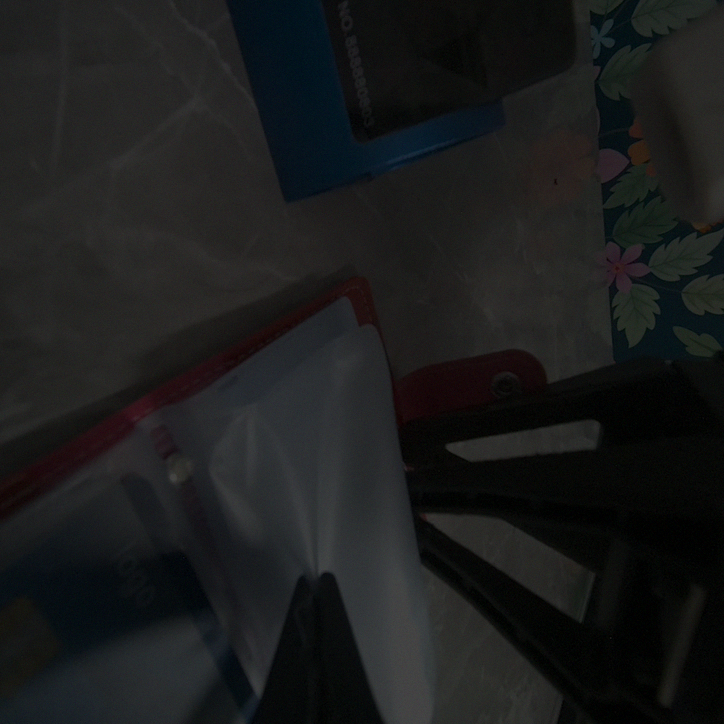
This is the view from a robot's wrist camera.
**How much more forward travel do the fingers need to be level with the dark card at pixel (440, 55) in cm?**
5.4 centimetres

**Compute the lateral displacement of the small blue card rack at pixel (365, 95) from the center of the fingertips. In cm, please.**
right: 0.9 centimetres

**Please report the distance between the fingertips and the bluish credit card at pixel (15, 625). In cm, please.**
6.0 centimetres

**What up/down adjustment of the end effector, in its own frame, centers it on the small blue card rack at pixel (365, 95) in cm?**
up: 9.8 centimetres

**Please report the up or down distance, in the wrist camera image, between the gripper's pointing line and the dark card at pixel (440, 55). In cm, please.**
up: 10.6 centimetres

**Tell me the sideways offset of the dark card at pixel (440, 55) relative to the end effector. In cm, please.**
right: 2.7 centimetres

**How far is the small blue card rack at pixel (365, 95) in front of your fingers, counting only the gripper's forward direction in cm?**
5.2 centimetres

